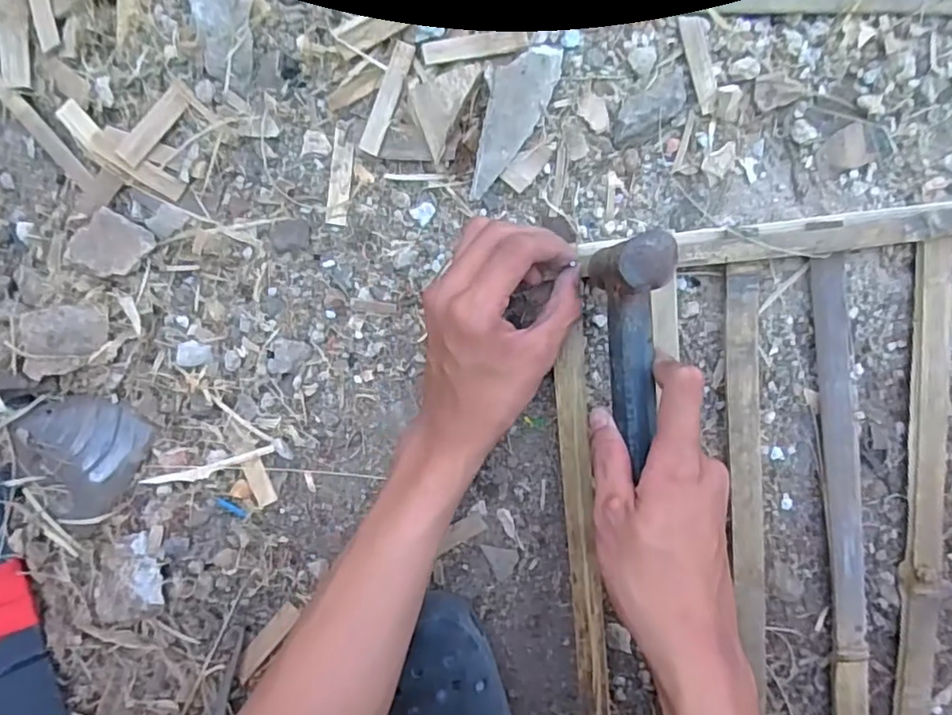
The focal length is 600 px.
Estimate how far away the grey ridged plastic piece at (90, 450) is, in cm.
42.9
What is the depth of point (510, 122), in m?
0.398
